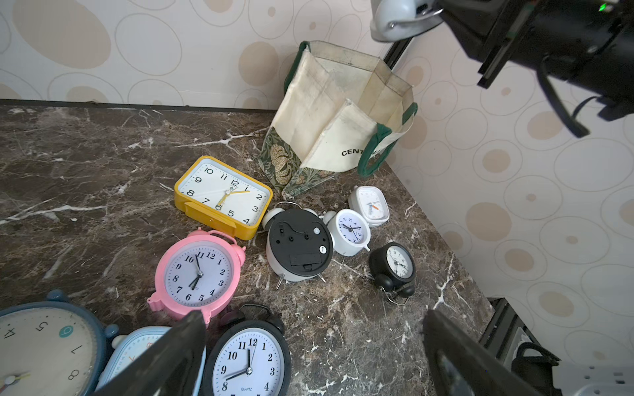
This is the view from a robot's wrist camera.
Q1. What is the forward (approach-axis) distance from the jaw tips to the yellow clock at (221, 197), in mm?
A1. 285 mm forward.

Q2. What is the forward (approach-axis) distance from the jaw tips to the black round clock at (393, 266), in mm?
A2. 279 mm forward.

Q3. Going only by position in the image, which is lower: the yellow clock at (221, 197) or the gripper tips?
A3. In the image, the gripper tips appear lower than the yellow clock at (221, 197).

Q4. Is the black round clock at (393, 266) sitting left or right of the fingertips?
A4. I'd say right.

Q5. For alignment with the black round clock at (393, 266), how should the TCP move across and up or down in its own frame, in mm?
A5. The gripper should go 159 mm right and 230 mm down.

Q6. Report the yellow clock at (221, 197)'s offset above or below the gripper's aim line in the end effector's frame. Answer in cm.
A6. The TCP, moving up or down in the tool frame to center on the yellow clock at (221, 197), needs to go 8.7 cm down.

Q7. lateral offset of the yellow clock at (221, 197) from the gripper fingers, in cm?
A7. Probably 16.2 cm left.

